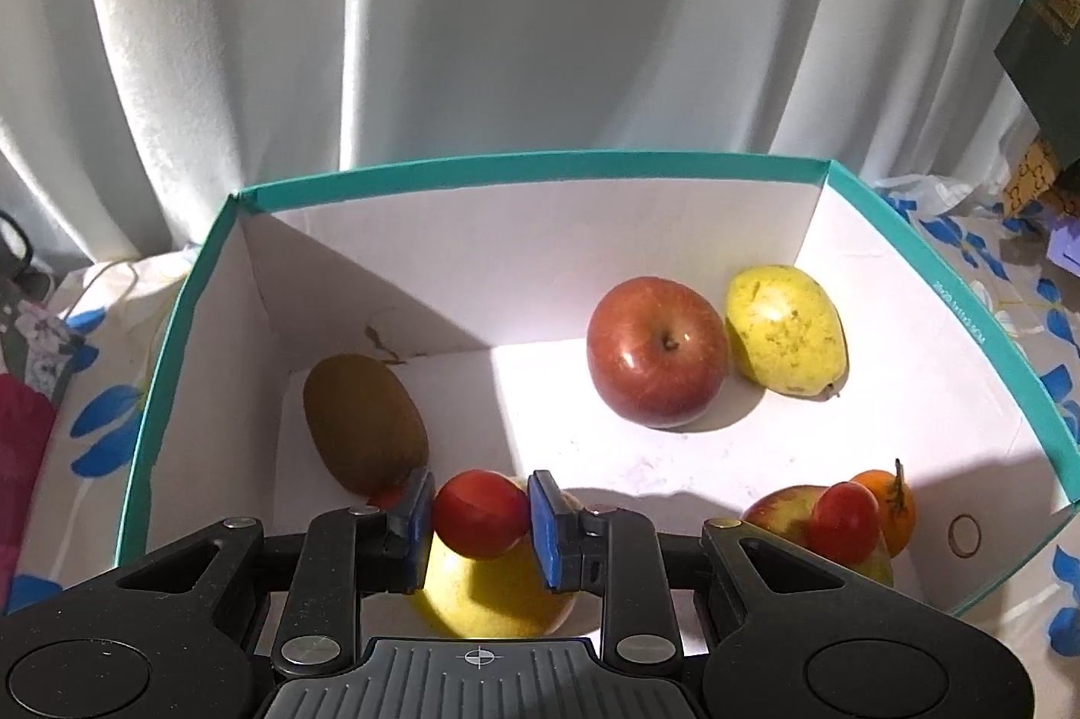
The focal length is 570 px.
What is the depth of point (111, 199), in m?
0.339
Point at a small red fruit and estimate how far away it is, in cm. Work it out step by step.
Position in the image: (482, 512)
Opposite edges: (481, 470), (481, 559)
Size in the image = 559 - 470 = 89 px
Actual size ≈ 2.2 cm
Distance from the camera = focal length * actual size / size in the image = 570 * 2.2 / 89 = 14.1 cm
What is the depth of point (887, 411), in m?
0.219
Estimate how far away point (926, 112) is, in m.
0.377
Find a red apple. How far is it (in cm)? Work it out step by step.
Position in the image: (655, 338)
Opposite edges: (623, 417), (687, 288)
Size in the image = sqrt((687 - 623)^2 + (417 - 288)^2) = 144 px
Actual size ≈ 6.3 cm
Distance from the camera = focal length * actual size / size in the image = 570 * 6.3 / 144 = 24.9 cm
